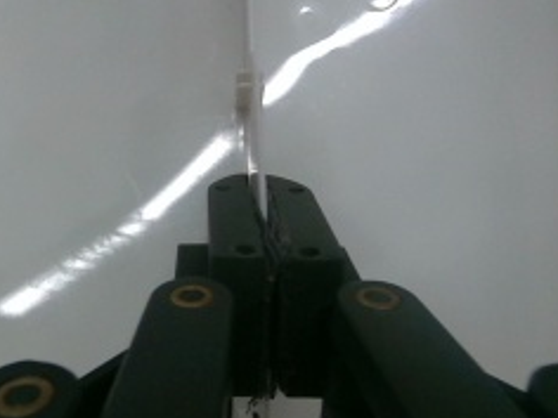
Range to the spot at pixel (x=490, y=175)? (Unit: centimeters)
17.2 centimeters.

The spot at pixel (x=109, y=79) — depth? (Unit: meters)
0.170 meters.

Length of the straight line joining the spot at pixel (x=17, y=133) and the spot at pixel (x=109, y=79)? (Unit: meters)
0.036 meters.

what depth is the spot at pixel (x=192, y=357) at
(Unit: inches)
2.6 inches.

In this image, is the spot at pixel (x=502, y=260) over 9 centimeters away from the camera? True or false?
True.

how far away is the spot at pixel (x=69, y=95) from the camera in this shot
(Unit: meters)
0.168 meters.

